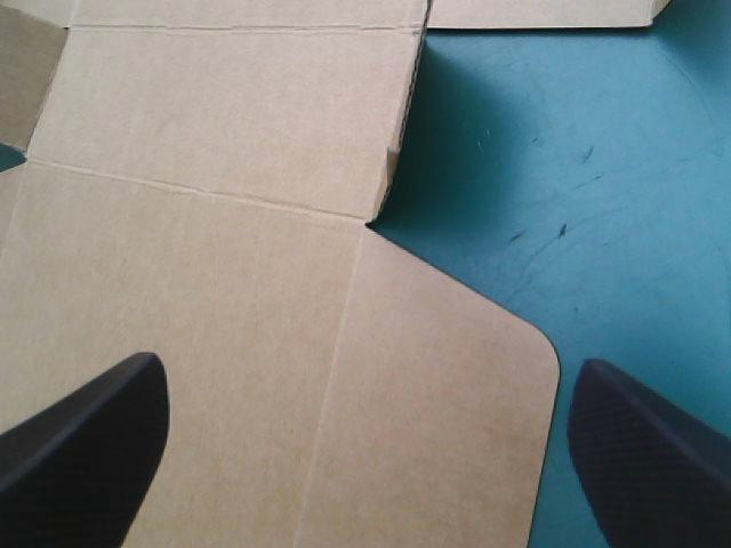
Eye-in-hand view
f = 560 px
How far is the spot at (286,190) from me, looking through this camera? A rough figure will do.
30 cm
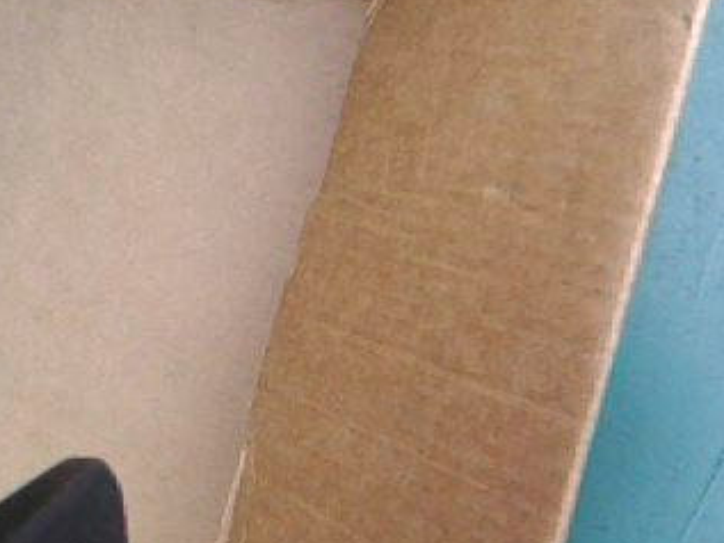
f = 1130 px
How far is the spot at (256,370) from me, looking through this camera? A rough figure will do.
31 cm
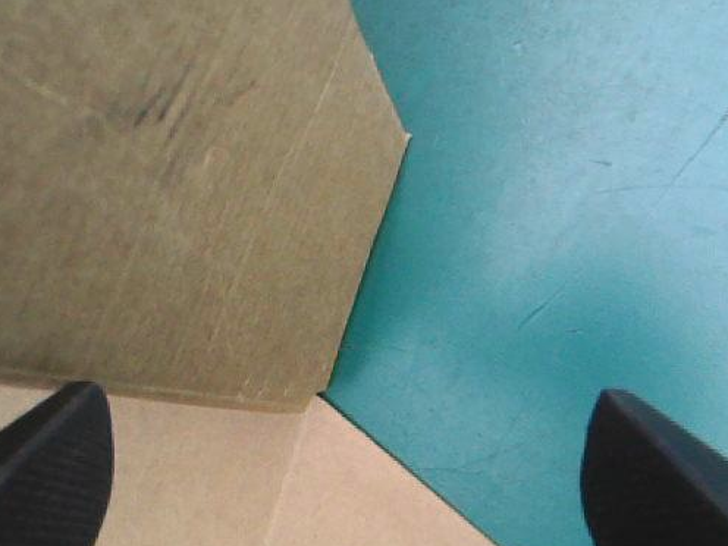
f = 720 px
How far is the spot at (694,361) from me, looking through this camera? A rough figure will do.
23 cm
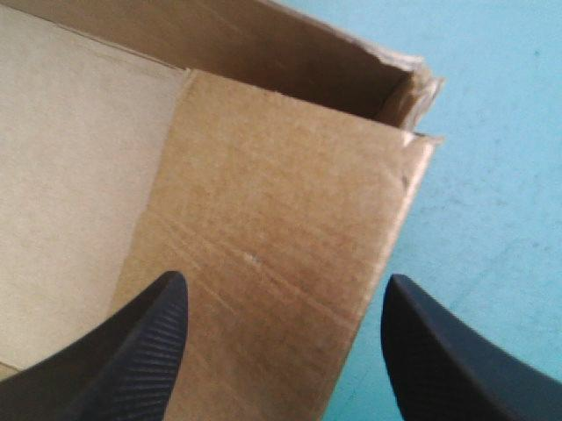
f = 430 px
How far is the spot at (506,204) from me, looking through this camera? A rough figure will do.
21 cm
